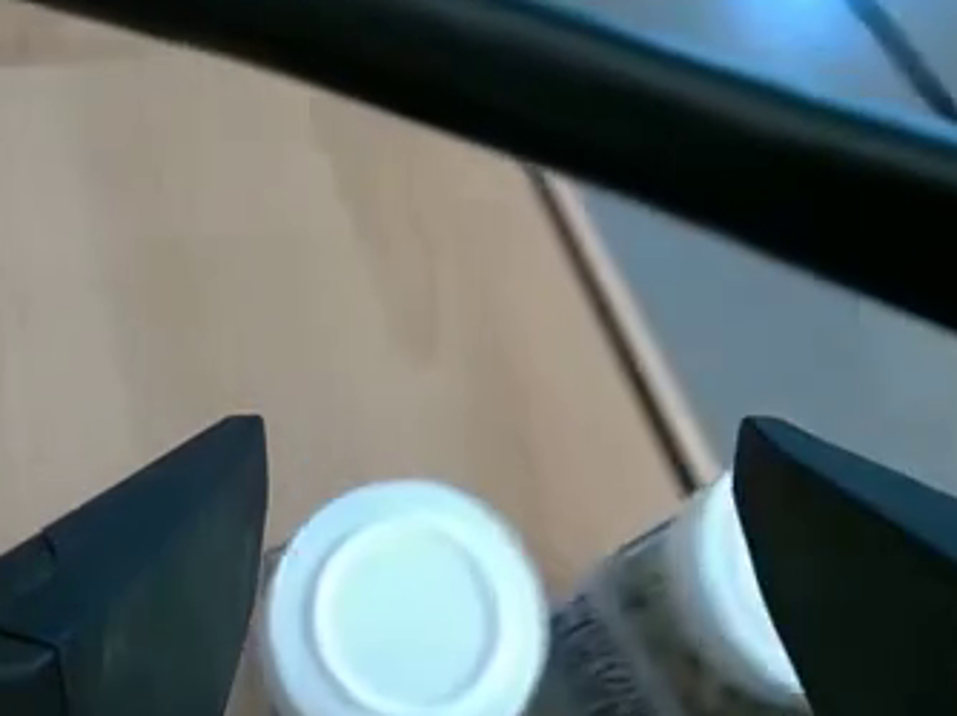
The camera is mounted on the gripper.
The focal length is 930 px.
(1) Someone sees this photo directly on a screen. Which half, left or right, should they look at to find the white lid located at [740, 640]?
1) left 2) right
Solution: 2
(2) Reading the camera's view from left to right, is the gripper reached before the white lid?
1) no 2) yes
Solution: 2
